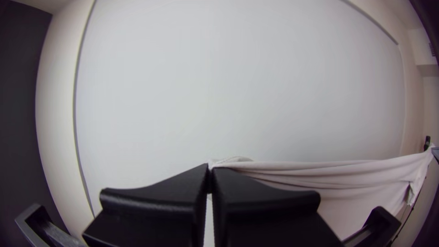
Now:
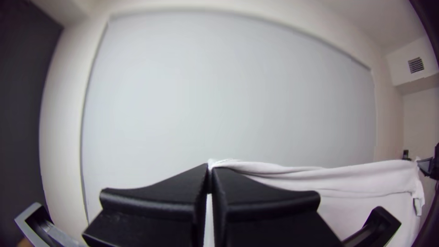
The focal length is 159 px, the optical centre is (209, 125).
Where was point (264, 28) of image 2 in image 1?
out of view
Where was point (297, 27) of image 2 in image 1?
out of view
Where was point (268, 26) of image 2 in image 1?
out of view
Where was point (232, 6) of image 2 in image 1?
out of view
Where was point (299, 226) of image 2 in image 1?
on the gripper
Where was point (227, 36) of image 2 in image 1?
out of view
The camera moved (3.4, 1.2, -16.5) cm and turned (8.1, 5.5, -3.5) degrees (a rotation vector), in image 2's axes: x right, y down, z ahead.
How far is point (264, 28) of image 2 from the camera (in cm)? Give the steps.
Same point in image 1: out of view, so can't triangulate
Depth by eye ~ 63.2 cm
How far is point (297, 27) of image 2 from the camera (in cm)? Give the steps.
Same point in image 1: out of view, so can't triangulate
Depth by eye ~ 63.3 cm
